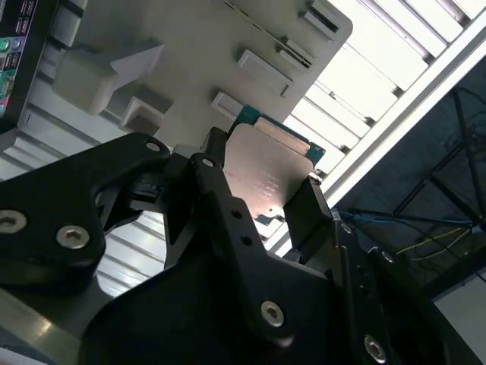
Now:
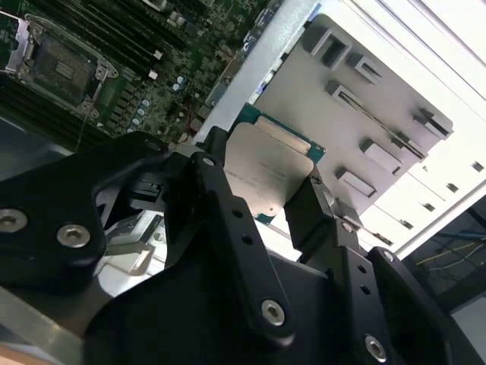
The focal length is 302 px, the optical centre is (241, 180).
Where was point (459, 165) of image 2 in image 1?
[372, 87]
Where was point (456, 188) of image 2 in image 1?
[374, 121]
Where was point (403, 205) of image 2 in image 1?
hidden
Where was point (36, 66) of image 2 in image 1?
out of view
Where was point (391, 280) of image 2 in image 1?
on the gripper
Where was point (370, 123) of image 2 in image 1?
[244, 23]
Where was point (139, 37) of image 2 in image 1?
out of view
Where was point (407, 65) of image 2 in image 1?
out of view
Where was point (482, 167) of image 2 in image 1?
[403, 91]
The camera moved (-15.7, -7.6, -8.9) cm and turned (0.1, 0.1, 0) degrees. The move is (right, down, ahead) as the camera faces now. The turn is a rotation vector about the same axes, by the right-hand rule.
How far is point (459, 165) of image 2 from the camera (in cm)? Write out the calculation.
Match in image 1: (372, 87)
Lens distortion: small
With the camera's turn undone = (372, 87) rotated by (-0.1, -0.1, 0) degrees = (371, 88)
Parallax in x = 371 - 459 = -88 px
Pixels from centre = 371 - 241 = 130 px
Depth = (focal length · move right - pixels from centre · move ahead) / parallax = (302 · (-15.7) - 130 · (-8.9)) / (-88) = (-4741.4 - (-1157)) / (-88) = -3584.4 / (-88) = 40.7 cm
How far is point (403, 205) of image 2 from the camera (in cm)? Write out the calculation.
Match in image 1: hidden, so can't triangulate
Depth ≈ 43.2 cm
